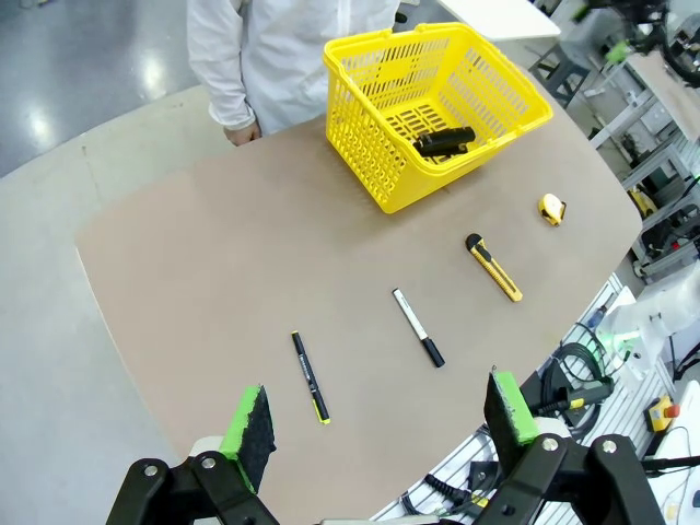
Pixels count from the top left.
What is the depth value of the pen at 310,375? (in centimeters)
52.2 centimeters.

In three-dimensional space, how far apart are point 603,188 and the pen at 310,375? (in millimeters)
871 millimeters.

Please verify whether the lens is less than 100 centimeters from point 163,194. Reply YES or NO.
YES.

